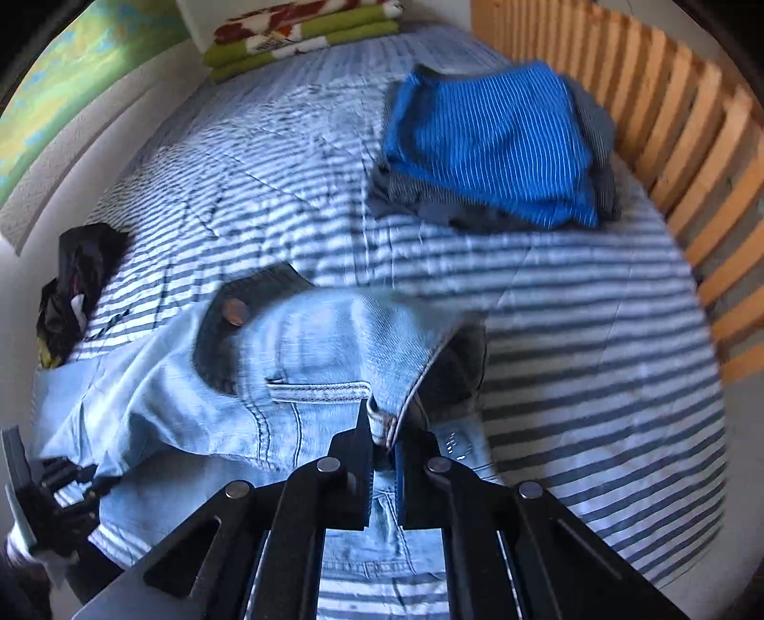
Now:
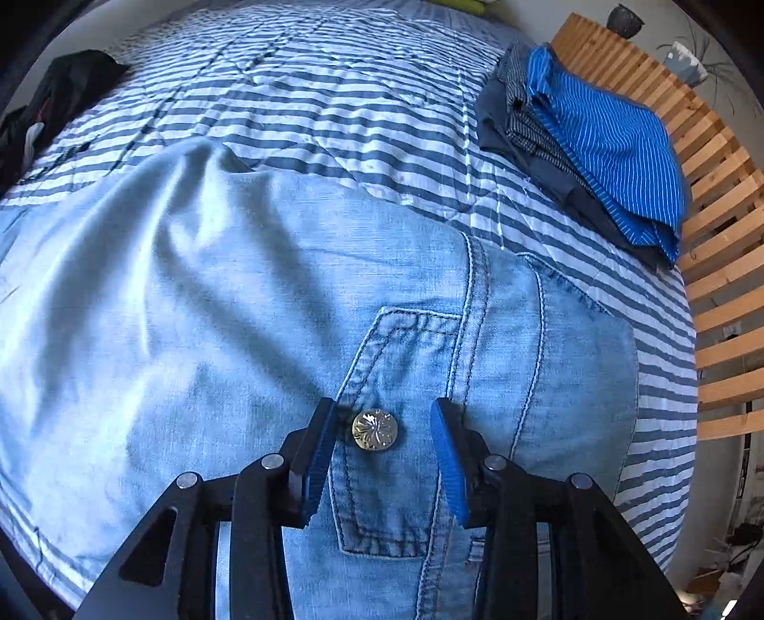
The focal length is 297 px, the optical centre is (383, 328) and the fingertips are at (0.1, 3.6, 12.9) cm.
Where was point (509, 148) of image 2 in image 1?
[397, 207]
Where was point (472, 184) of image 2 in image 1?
[370, 261]
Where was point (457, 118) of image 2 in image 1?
[356, 200]
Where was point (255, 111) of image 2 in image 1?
[223, 263]
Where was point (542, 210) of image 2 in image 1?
[440, 247]
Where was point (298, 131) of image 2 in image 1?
[251, 272]
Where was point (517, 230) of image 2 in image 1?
[413, 282]
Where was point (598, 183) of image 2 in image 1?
[483, 194]
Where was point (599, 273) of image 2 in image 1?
[516, 275]
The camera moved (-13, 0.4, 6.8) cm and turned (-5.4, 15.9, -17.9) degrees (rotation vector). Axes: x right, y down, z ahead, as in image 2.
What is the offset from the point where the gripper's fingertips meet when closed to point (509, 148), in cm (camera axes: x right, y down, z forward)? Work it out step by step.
Match in image 1: (397, 207)
Lens distortion: too large to triangulate
Depth ~ 20.9 cm
Right of the camera ~ 11.1 cm
Down from the camera ~ -15.9 cm
Offset = (right, down, depth) - fingertips = (11.1, -15.9, 20.9) - (0.1, 3.6, 12.9) = (11.0, -19.5, 8.0) cm
Between the fingers? no
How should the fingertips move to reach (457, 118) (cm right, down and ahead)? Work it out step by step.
Match in image 1: (356, 200)
Lens distortion: too large to triangulate
Depth ~ 21.9 cm
Right of the camera ~ 6.9 cm
Down from the camera ~ -19.6 cm
Offset = (right, down, depth) - fingertips = (6.9, -19.6, 21.9) - (0.1, 3.6, 12.9) = (6.8, -23.2, 9.0) cm
Between the fingers? no
